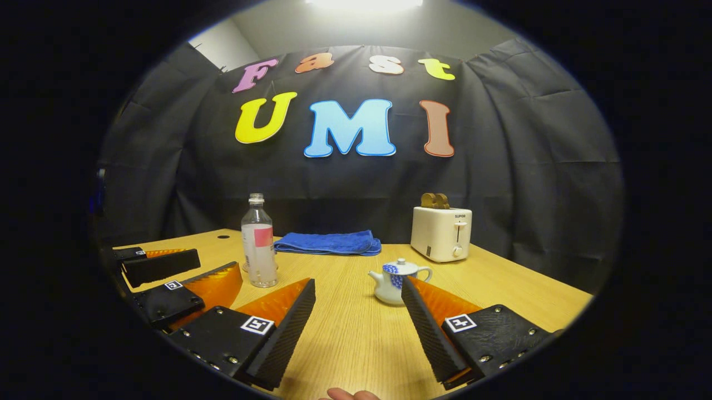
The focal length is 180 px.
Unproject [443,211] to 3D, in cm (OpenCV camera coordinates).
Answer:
(22.8, 2.2, 43.1)

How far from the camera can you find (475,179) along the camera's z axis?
645mm

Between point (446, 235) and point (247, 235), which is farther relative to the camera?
point (446, 235)

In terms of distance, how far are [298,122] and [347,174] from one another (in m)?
0.337

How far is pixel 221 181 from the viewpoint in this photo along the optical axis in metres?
0.633

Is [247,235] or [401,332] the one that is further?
[247,235]

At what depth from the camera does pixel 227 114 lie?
62.3 centimetres

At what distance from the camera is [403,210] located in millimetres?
664

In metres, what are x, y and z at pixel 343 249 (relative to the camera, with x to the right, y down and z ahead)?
(-0.042, 0.159, 0.538)

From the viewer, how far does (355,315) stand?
223 mm

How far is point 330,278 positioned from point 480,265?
397 millimetres

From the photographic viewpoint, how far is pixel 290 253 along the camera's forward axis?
51.8 cm

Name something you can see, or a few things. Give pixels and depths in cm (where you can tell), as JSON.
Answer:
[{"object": "white toaster", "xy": [442, 233], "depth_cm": 42.3}, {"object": "wooden table", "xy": [500, 283]}, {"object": "bottle", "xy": [259, 250], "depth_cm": 26.8}, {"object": "white teapot", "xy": [396, 278], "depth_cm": 24.8}, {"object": "folded blue towel", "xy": [328, 243], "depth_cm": 55.8}]

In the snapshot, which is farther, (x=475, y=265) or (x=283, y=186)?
(x=283, y=186)

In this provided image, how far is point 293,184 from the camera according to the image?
2.181 feet

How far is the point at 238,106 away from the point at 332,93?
50.3 cm

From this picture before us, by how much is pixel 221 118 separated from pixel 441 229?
1126 millimetres

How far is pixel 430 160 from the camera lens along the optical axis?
0.655 metres
